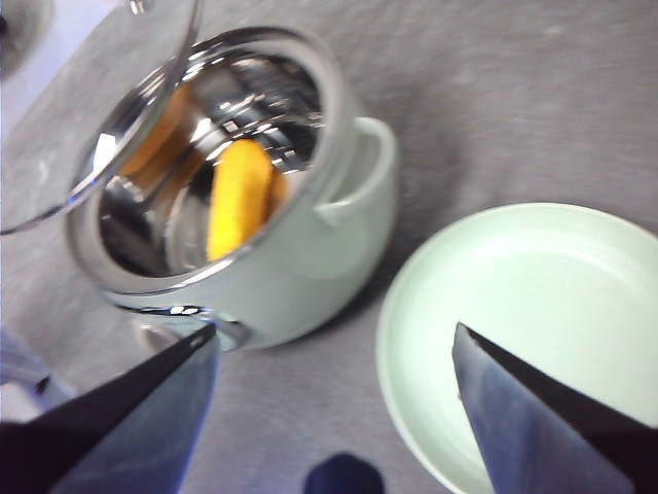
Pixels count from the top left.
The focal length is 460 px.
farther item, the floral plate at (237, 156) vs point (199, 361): not in the image
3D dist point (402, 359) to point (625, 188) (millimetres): 201
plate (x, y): (535, 329)
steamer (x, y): (298, 257)
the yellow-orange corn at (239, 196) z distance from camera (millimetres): 370
